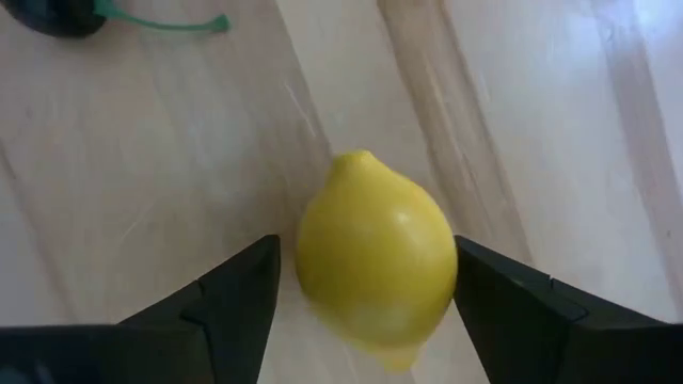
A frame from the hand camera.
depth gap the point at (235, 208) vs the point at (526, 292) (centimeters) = 3.7
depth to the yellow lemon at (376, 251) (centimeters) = 8.4
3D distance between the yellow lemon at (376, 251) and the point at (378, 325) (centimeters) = 1.9
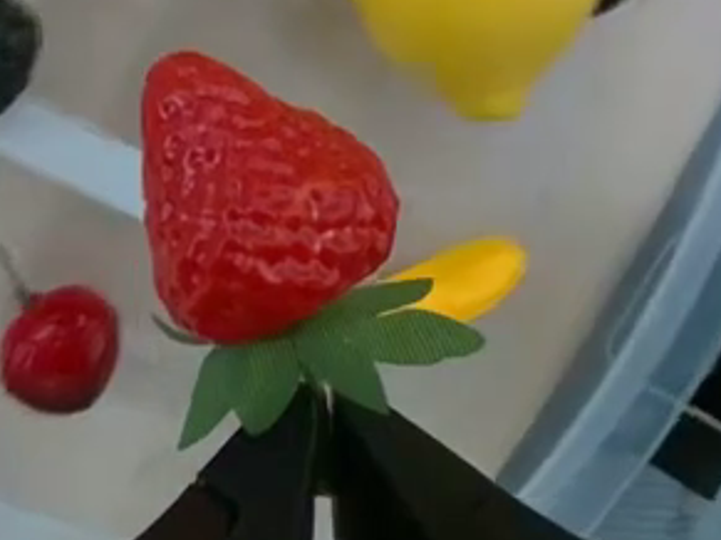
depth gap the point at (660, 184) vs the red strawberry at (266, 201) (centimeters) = 13.5
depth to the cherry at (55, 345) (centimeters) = 15.3
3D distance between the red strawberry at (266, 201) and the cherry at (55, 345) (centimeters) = 7.5
